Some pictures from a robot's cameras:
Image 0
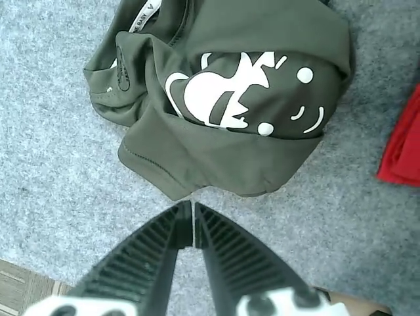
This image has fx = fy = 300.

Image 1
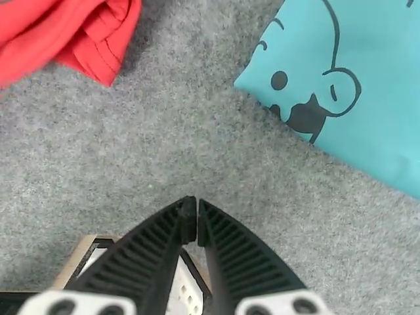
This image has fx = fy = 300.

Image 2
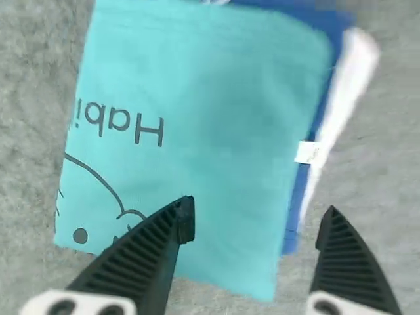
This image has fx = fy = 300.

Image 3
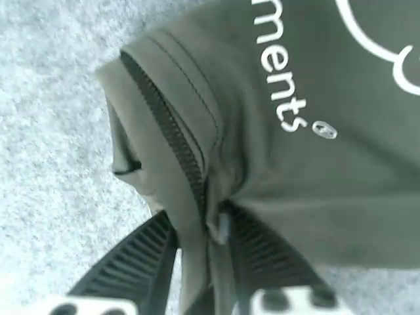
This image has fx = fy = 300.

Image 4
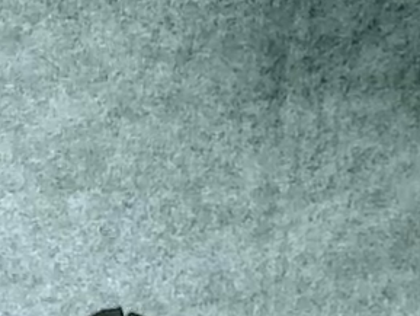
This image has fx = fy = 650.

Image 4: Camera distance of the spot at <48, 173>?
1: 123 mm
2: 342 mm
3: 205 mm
3
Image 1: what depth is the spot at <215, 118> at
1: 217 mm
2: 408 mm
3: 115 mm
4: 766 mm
1
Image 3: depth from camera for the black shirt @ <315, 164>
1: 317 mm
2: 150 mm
2
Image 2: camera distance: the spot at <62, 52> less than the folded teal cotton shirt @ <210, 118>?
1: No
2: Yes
1
